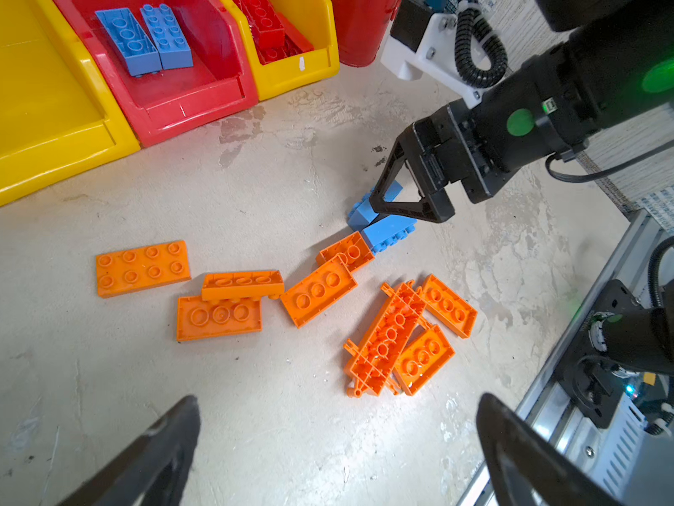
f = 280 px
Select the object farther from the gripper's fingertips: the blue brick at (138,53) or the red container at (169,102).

The blue brick.

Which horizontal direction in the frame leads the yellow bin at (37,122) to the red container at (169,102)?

Right.

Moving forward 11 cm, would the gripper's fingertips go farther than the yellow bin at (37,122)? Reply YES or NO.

NO.

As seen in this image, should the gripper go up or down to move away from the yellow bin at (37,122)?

Down.

